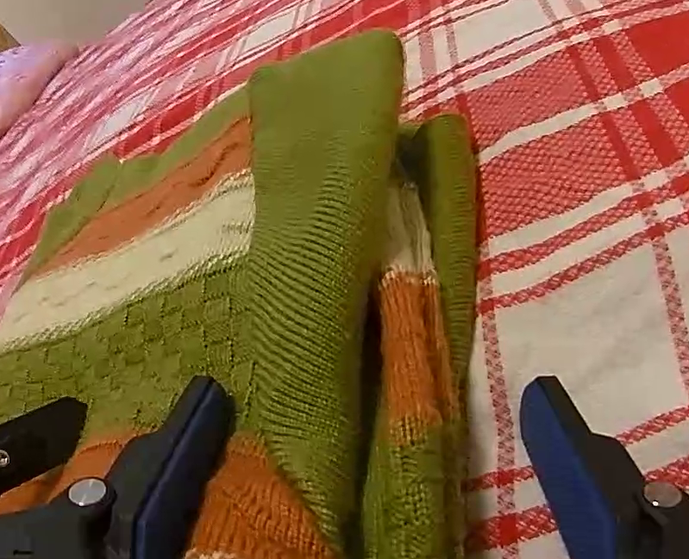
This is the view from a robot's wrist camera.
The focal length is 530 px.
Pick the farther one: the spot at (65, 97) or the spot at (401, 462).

The spot at (65, 97)

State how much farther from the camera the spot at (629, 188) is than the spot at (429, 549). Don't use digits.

Four centimetres

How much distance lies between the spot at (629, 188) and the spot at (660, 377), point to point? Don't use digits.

Six centimetres

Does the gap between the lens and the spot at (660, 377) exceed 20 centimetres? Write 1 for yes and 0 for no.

0

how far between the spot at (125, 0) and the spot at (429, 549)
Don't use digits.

Two hundred forty-two centimetres

